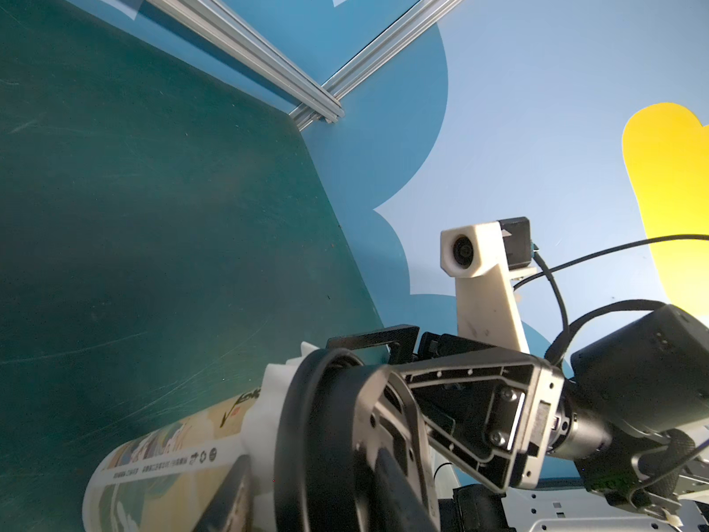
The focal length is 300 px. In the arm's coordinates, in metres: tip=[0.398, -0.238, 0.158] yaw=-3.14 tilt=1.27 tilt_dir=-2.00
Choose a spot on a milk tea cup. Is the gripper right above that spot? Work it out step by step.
Milk tea cup: pixel (168, 461)
Where the gripper would land: (314, 449)
Offset right in the picture ~ -0.009 m
Offset up in the picture ~ -0.001 m
Picture right, in the arm's axes = (cos(yaw), sin(yaw)) = (cos(-3.14), sin(-3.14)) = (-1.000, -0.002)
Picture up, in the arm's axes = (-sin(yaw), cos(yaw)) = (0.002, -1.000)
Move = offset right * picture right + offset up * picture up = -0.009 * (-1.000, -0.002) + (-0.001) * (0.002, -1.000) = (0.009, 0.001) m
Target = tip + move = (0.398, -0.238) + (0.009, 0.001) = (0.407, -0.237) m
Distance to move = sqrt(0.009**2 + 0.001**2) = 0.009 m
Lined up (within 0.02 m)? 0.009 < 0.02, so yes
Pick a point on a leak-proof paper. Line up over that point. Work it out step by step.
Leak-proof paper: pixel (274, 382)
Where the gripper would land: (314, 449)
Offset right in the picture ~ -0.010 m
Offset up in the picture ~ 0.019 m
Picture right, in the arm's axes = (cos(yaw), sin(yaw)) = (cos(-3.14), sin(-3.14)) = (-1.000, -0.002)
Picture up, in the arm's axes = (-sin(yaw), cos(yaw)) = (0.002, -1.000)
Move = offset right * picture right + offset up * picture up = -0.010 * (-1.000, -0.002) + 0.019 * (0.002, -1.000) = (0.010, -0.019) m
Target = tip + move = (0.398, -0.238) + (0.010, -0.019) = (0.408, -0.257) m
Distance to move = sqrt(0.010**2 + (-0.019)**2) = 0.021 m
Lined up already (within 0.02 m)? 0.021 >= 0.02, so no
